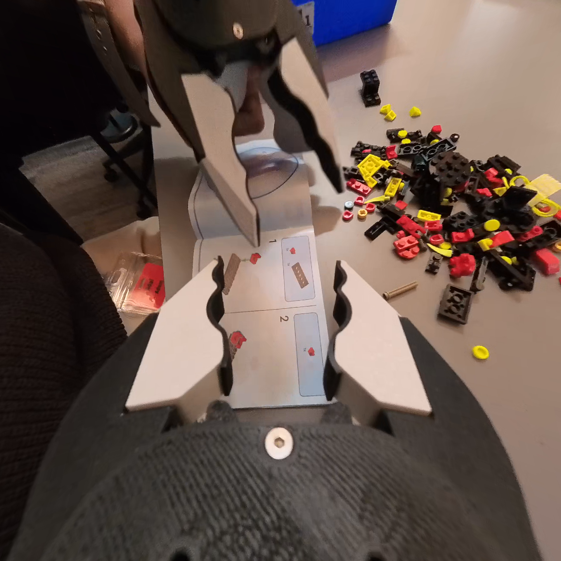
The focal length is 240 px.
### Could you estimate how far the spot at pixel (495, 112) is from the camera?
0.231 m.

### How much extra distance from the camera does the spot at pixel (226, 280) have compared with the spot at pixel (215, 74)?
0.053 m.

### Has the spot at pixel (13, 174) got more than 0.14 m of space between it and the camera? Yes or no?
Yes.

